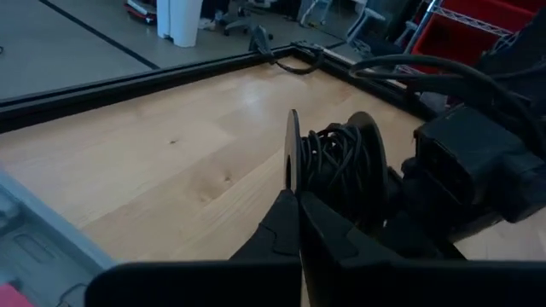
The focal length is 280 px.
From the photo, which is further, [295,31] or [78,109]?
[295,31]

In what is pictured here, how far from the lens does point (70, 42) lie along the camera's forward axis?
2.103 m

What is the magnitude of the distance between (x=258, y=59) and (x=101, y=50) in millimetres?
2196

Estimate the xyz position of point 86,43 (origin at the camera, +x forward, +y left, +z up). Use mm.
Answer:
(2160, 1490, 891)

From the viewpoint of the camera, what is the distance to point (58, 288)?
15.1cm

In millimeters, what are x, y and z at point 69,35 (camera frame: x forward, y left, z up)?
(2188, 1646, 965)

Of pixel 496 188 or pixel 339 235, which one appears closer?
pixel 339 235

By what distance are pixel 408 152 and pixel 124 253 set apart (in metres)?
0.380

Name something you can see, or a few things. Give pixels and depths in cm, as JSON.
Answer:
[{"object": "small round black spool", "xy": [336, 162], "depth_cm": 12.6}]

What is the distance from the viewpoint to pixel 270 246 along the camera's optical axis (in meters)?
0.063

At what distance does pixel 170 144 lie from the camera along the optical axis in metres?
0.279

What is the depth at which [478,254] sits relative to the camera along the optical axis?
0.276 metres

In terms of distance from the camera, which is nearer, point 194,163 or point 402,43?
point 194,163

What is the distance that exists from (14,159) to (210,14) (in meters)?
3.338

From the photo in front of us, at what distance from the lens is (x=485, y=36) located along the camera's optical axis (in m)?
1.436

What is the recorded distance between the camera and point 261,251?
0.200 ft

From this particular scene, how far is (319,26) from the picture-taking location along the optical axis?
4.729 m

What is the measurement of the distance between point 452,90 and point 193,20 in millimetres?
2811
